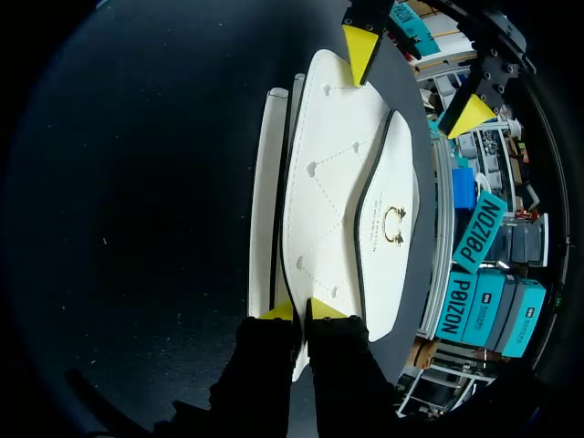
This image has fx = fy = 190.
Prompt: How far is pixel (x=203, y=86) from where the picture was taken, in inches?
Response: The depth is 3.5 inches.

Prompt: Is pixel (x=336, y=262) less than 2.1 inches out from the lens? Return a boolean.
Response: False

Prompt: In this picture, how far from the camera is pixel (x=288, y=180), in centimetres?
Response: About 9.0 centimetres from the camera.

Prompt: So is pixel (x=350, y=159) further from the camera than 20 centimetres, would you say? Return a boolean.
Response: False

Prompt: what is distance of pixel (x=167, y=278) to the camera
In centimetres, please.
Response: About 8.5 centimetres from the camera.

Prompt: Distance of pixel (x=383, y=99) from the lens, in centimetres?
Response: It's about 22.6 centimetres away.

